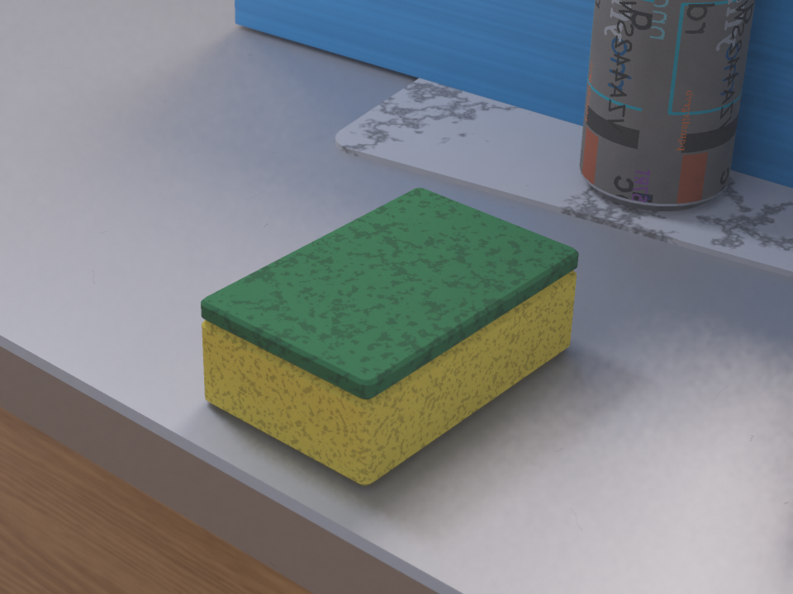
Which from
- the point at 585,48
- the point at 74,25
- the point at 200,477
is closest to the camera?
the point at 200,477

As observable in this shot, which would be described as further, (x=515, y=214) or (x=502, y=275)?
(x=515, y=214)

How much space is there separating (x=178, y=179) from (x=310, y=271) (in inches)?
5.48

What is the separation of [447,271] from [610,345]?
6.4 centimetres

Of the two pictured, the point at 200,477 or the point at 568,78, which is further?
the point at 568,78

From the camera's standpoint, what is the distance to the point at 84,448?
0.469m

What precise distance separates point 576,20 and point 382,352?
0.753ft

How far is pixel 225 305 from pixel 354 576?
0.081 metres

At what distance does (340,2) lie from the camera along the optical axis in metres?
0.660

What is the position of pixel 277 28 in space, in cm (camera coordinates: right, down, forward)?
(-5.1, -11.5, 68.6)

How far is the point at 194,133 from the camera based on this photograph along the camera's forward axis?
1.988 feet

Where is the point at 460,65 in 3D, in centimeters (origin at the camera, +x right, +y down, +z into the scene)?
(2.6, -9.2, 63.7)

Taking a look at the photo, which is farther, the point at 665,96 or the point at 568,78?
the point at 568,78

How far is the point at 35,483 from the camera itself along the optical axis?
1499mm

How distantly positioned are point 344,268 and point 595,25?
14.8 cm

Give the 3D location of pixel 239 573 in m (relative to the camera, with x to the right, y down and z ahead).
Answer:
(-0.137, 0.242, 1.396)

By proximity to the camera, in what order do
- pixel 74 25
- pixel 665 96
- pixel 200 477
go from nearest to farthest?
1. pixel 200 477
2. pixel 665 96
3. pixel 74 25

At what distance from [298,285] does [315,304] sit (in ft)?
0.038

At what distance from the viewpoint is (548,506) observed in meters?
0.415

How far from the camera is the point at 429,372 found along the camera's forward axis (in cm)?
42.1

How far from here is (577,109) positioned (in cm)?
61.3

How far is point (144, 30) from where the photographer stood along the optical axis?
696 millimetres

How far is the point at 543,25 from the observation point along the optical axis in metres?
0.607
